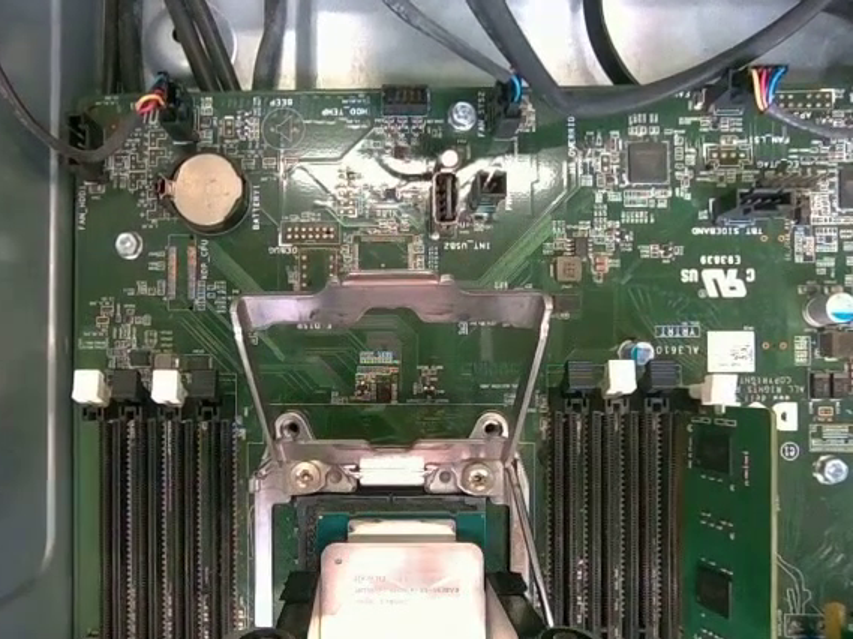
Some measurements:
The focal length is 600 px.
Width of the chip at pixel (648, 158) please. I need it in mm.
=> Approximately 11 mm.
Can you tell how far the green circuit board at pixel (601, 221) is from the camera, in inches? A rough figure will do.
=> Approximately 6 in.
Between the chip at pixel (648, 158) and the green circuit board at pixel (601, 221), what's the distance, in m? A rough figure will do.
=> Approximately 0.02 m.
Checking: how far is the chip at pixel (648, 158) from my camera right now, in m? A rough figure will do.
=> Approximately 0.16 m.
